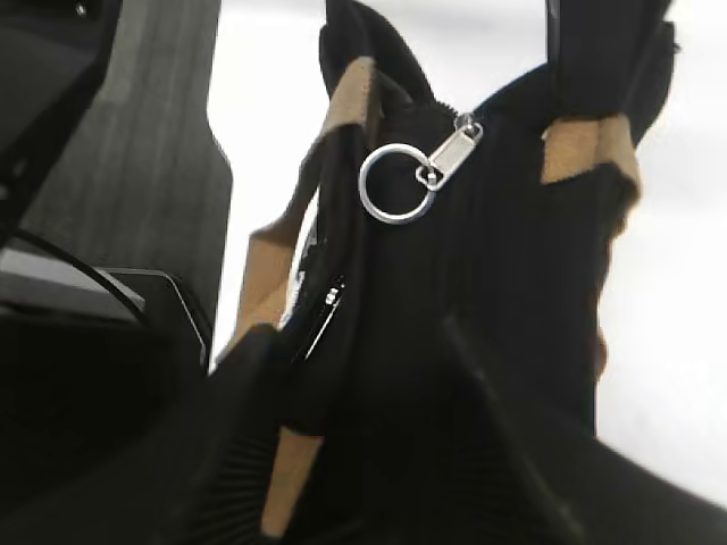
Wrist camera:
the depth at the point at (x=484, y=26)?
a: 3.5 cm
b: 16.4 cm
c: 35.4 cm
d: 7.6 cm
c
Note to self: check how much farther the point at (x=106, y=207) is from the camera than the point at (x=252, y=47).
a: 77.4 cm
b: 35.8 cm
a
distance from camera to the point at (x=626, y=311)?
a: 32.9 cm
b: 92.5 cm
c: 55.2 cm
d: 155.1 cm
a
Is the point at (x=185, y=162) further back in the scene than the point at (x=533, y=485)?
a: Yes
b: No
a
How far is the point at (x=578, y=489) from me, looking through this camera?
a: 9.9 cm
b: 6.4 cm
b
What is the direct line distance between the point at (x=484, y=26) and the point at (x=106, y=207)?
a: 96.6 cm
b: 291.9 cm
c: 507.4 cm
d: 168.0 cm
a
